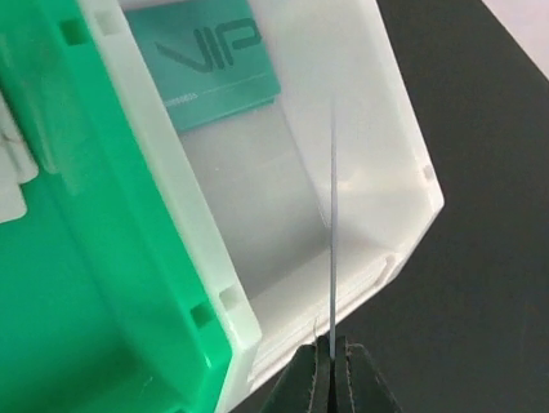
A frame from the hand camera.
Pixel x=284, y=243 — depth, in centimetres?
26.5
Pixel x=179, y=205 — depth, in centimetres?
15.7
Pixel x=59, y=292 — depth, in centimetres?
20.8
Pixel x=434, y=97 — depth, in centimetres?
35.4
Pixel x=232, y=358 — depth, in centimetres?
16.8
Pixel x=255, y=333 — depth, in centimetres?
16.9
